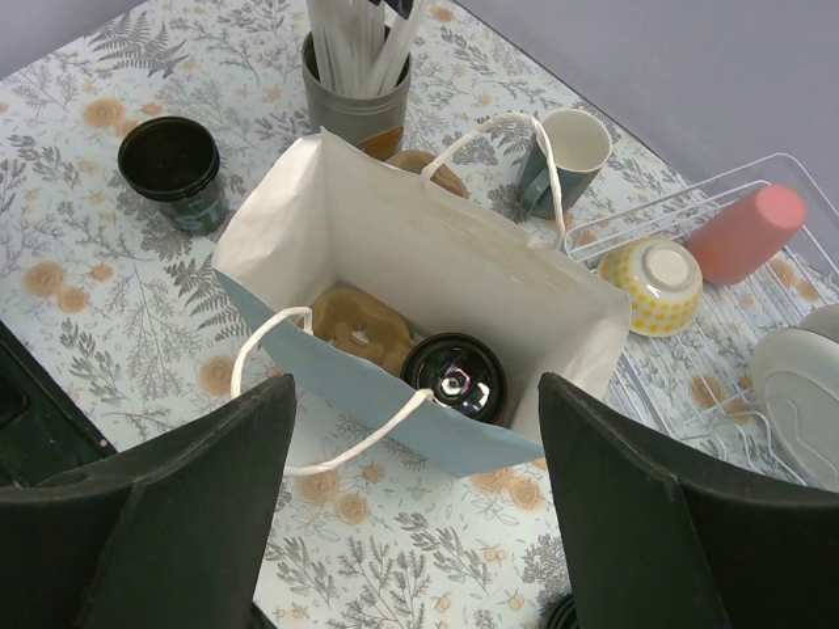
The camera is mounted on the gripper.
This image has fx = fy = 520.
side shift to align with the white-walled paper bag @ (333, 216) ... 0.065 m to the left.
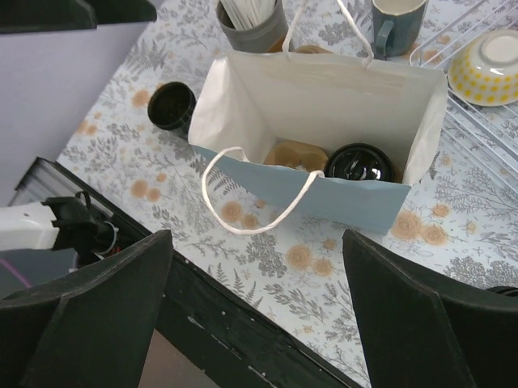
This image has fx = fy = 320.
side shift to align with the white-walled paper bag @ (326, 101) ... 0.078 m to the right.
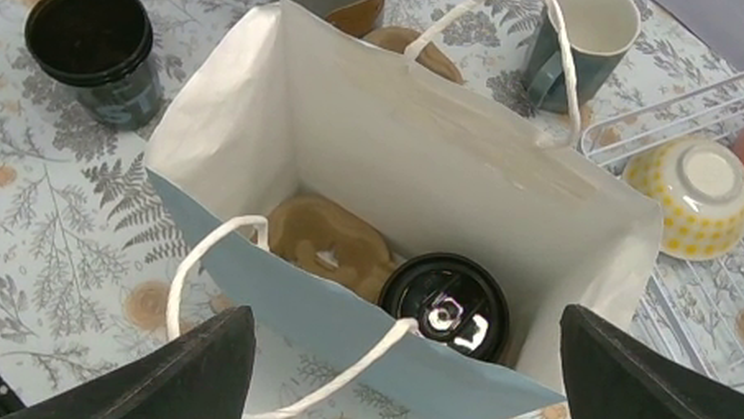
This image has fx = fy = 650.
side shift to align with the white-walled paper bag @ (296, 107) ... 0.070 m to the left.
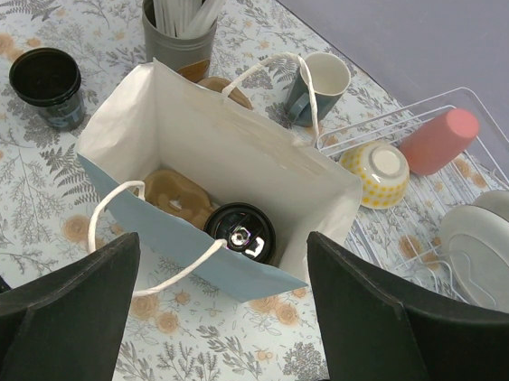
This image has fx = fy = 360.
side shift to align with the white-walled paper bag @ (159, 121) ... 0.073 m to the left.
